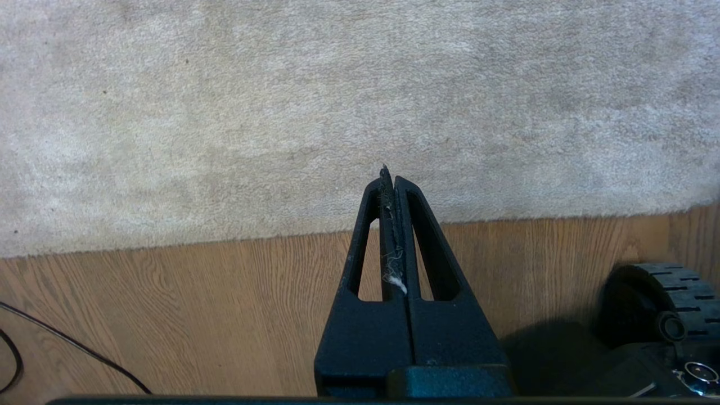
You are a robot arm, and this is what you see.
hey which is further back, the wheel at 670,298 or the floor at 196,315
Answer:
The floor.
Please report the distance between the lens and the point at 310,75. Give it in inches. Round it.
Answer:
16 inches.
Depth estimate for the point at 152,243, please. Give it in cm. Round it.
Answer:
52 centimeters.
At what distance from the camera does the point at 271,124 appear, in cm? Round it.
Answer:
44 centimeters.
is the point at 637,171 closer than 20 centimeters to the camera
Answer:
No.
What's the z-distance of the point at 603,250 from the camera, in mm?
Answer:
497 millimeters.
